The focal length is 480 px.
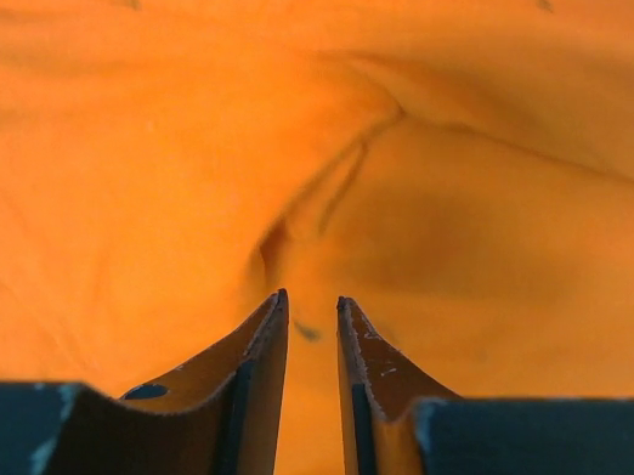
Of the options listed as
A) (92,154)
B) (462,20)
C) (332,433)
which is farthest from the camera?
(332,433)

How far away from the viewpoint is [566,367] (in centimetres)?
20.7

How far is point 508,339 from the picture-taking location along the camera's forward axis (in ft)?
0.663

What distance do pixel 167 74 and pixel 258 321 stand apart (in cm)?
9.2

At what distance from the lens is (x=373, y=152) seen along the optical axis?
0.173 meters

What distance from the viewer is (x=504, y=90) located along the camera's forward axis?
0.159m

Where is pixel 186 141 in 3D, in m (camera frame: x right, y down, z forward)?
(-0.045, -0.033, 0.168)

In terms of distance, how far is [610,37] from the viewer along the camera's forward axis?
154mm

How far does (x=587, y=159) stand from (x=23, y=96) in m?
0.197

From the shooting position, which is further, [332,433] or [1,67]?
[332,433]

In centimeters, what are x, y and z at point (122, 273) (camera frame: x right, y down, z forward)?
(-7.9, 1.5, 19.4)

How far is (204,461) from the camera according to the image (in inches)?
2.19

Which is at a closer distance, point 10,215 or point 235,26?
point 235,26

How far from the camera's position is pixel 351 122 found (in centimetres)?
16.3

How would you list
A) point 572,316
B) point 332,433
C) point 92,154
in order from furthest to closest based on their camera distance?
point 332,433 > point 572,316 > point 92,154

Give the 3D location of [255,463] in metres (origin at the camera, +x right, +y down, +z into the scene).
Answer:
(-0.012, 0.043, 0.090)

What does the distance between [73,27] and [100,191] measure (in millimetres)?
56

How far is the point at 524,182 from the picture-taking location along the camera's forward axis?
17.6 cm

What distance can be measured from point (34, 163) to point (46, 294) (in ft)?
0.187

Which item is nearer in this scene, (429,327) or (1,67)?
(1,67)

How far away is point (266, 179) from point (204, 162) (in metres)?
0.023

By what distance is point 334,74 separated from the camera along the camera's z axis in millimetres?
156

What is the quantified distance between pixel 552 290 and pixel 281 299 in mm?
120
